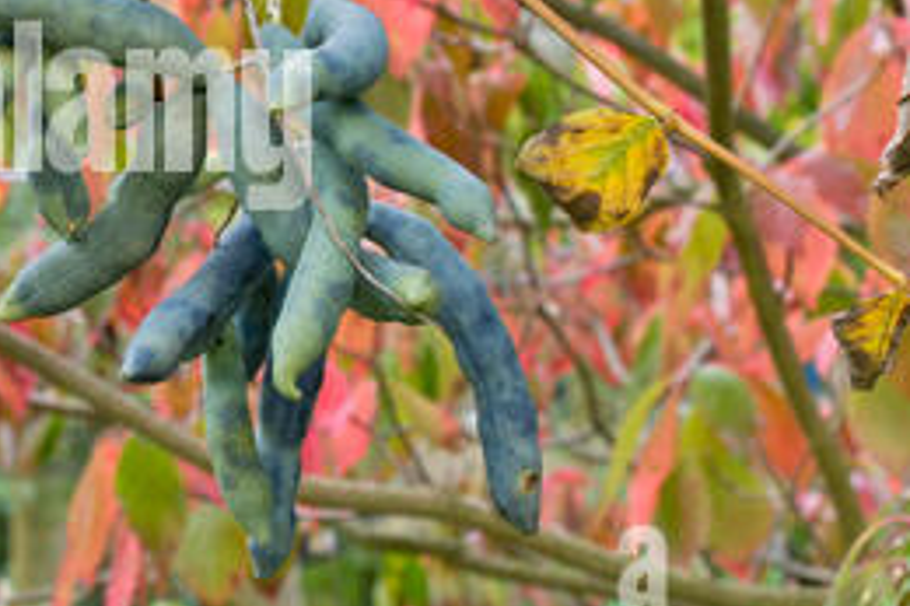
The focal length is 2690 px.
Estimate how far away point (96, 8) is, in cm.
60.2
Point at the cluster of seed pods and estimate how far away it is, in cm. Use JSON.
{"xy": [85, 12], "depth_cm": 60.0}
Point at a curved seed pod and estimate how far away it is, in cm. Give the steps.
Pixel: (477, 362)
Edges: (411, 215), (537, 527)
Span in the image = sqrt((537 - 411)^2 + (527 - 215)^2) = 336 px
Physical span: about 7.6 cm
Depth = focal length * physical span / span in the image = 2690 * 7.6 / 336 = 60.8 cm
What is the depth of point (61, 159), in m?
0.618
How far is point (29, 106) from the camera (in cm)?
60.7
